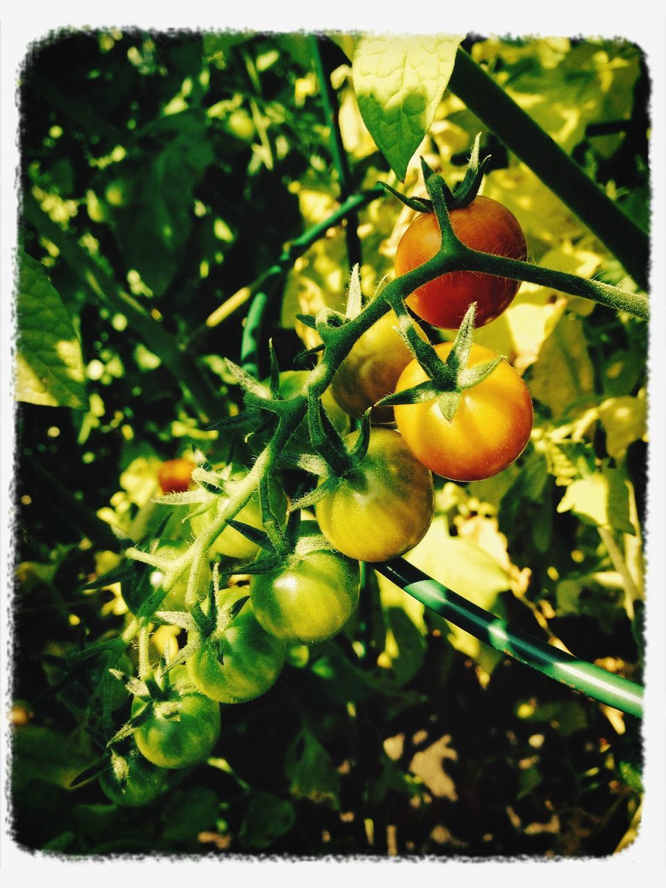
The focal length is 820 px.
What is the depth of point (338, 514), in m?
0.166
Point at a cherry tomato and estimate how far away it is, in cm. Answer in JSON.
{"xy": [472, 422], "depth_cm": 15.6}
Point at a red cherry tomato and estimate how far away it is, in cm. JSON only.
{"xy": [463, 285], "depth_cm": 17.8}
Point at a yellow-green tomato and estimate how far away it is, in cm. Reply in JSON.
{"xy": [379, 501], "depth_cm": 16.3}
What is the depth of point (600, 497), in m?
0.250
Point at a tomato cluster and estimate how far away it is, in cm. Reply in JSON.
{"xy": [345, 504], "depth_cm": 16.5}
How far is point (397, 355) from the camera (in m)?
0.180
